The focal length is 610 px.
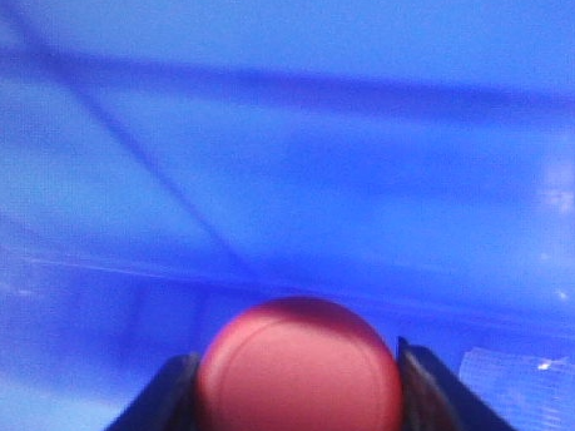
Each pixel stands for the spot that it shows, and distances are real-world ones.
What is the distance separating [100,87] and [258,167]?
0.028 metres

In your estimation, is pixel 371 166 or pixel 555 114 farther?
pixel 371 166

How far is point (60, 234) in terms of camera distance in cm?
17.7

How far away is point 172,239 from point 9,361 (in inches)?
3.66

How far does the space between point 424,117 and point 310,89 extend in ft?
0.048

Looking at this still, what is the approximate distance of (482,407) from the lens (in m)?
0.090

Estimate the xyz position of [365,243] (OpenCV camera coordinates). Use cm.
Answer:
(1.6, 0.6, 12.8)

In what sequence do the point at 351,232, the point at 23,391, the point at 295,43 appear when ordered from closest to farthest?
the point at 295,43 → the point at 351,232 → the point at 23,391

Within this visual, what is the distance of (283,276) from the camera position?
6.68 inches

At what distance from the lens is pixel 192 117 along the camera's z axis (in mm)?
91

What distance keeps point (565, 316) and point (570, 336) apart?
0.014 m

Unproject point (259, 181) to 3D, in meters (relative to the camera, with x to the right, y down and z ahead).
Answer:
(-0.005, -0.006, 0.108)

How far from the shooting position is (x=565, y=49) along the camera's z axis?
0.200 feet

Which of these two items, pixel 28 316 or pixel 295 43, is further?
pixel 28 316

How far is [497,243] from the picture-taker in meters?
0.113

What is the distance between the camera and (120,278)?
0.213 m

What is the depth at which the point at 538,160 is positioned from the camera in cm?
8.2

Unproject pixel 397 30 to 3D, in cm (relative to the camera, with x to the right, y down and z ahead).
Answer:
(1.1, -1.9, 6.3)

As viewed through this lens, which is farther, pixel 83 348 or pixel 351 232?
pixel 83 348

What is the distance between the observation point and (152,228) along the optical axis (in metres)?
0.151

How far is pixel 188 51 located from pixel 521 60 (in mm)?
38

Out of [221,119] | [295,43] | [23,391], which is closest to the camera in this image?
[295,43]
